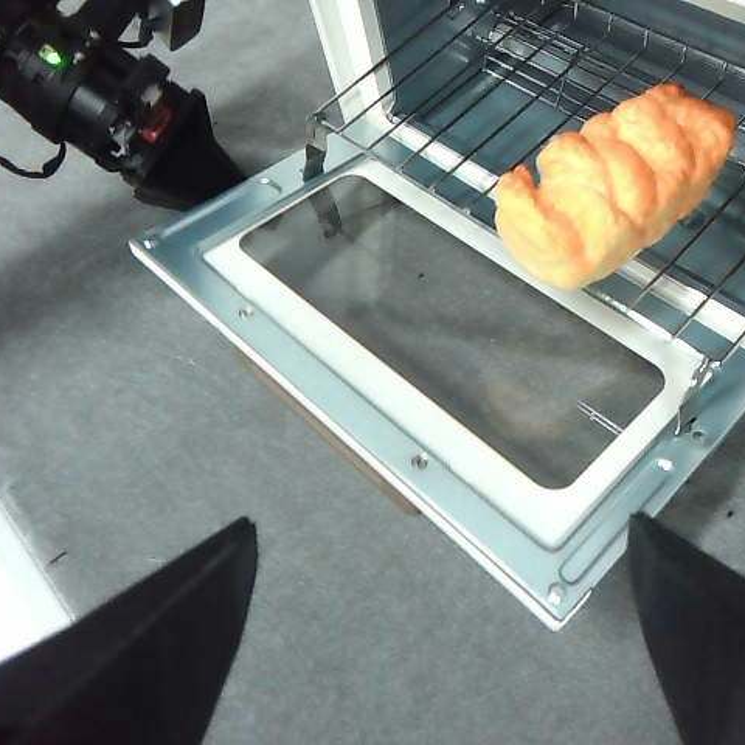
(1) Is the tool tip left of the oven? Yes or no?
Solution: Yes
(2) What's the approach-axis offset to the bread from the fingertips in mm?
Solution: 187 mm
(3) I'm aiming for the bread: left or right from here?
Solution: Right
